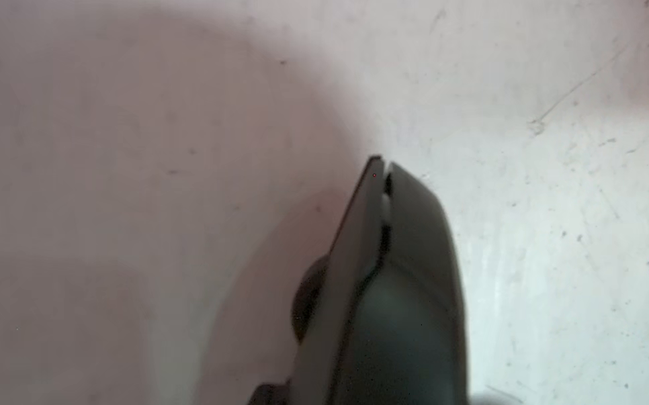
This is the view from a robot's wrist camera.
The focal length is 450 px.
Judging by eye, point (120, 194) is 9.0 centimeters from the camera.
In terms of distance to the camera, between point (96, 379) and point (447, 375) the larger belongs to point (96, 379).
The picture puts point (480, 168) at a depth of 11.8 centimeters.
From where the picture was taken, point (213, 43) is about 8.6 centimeters away.
The camera sees point (37, 105) at a depth of 8.0 centimeters.
The actual distance between point (552, 72) and point (480, 168) is close to 3.3 centimeters.
Seen from the camera, point (552, 72) lies at a depth of 11.8 centimeters.
